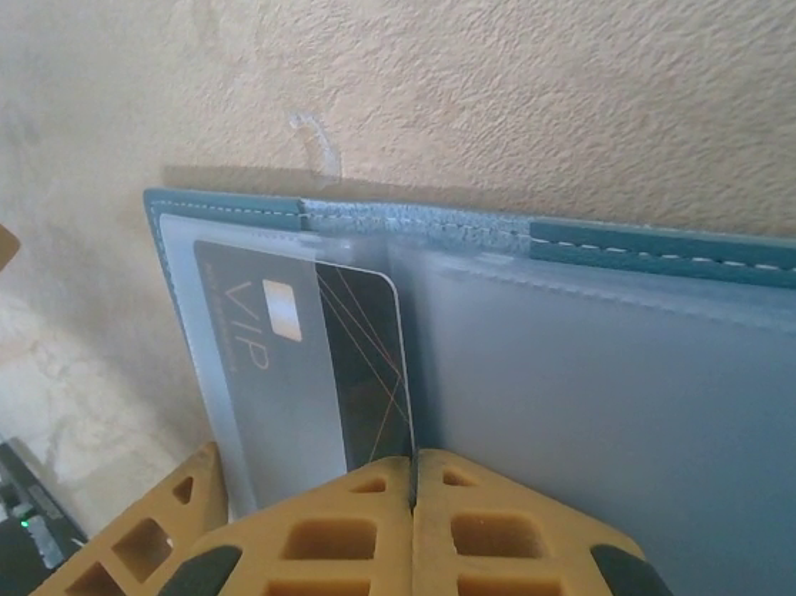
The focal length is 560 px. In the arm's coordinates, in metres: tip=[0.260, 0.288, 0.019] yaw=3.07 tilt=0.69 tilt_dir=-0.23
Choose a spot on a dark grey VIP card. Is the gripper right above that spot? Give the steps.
Dark grey VIP card: at (307, 331)
Spot straight below the gripper: (450, 453)
Error right in the picture ~ -0.025 m
Error up in the picture ~ 0.021 m
Picture right, in the arm's axes = (cos(yaw), sin(yaw)) = (cos(3.07), sin(3.07)) = (-0.997, 0.072)
Picture up, in the arm's axes = (-sin(yaw), cos(yaw)) = (-0.072, -0.997)
Move = error right * picture right + error up * picture up = -0.025 * (-0.997, 0.072) + 0.021 * (-0.072, -0.997) = (0.023, -0.023) m
New position = tip + move = (0.260, 0.288) + (0.023, -0.023) = (0.283, 0.265) m
Distance to move = sqrt(0.023**2 + (-0.023)**2) = 0.033 m
Lined up (within 0.02 m)? 0.033 >= 0.02, so no
